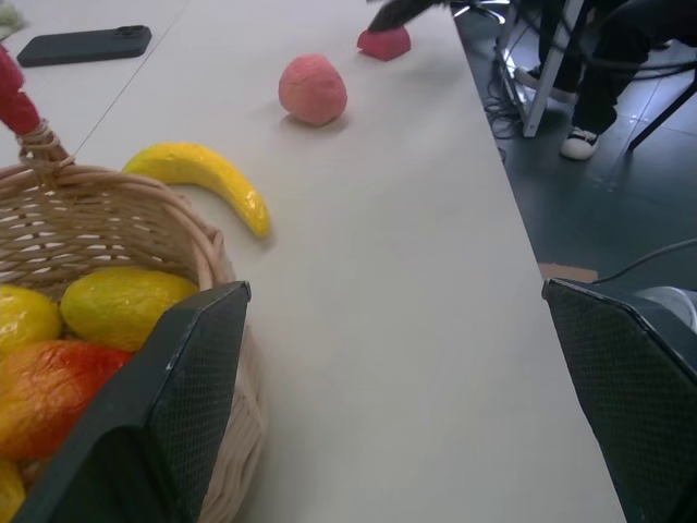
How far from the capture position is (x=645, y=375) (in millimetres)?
68

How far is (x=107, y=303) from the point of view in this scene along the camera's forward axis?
9.12 inches

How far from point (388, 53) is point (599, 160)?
1170 mm

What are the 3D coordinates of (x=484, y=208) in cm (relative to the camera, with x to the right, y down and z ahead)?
(11.2, -4.5, 34.7)

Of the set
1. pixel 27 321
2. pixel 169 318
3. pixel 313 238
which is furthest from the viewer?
pixel 313 238

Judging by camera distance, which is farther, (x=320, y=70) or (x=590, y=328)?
(x=320, y=70)

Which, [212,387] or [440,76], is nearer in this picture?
[212,387]

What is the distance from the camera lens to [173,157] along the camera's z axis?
350 mm

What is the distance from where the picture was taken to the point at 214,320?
79 millimetres

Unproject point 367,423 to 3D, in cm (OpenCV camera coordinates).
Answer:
(1.2, 8.7, 23.4)

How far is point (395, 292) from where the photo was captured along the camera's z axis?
0.964 ft

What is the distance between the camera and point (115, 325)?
0.765ft

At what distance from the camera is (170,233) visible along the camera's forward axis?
0.727 feet

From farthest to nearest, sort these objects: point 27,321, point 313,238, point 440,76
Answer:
point 440,76, point 313,238, point 27,321

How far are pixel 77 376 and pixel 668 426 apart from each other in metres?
0.23

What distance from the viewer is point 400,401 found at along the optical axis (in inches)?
9.55

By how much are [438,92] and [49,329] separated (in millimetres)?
417

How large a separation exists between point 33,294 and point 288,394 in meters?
0.15

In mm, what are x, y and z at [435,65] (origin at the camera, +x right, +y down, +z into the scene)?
(107, -234, 506)

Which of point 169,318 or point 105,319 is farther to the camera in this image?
point 105,319

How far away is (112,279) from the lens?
0.23 metres

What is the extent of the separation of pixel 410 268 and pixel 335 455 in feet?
0.45

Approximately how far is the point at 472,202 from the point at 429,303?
4.44 inches
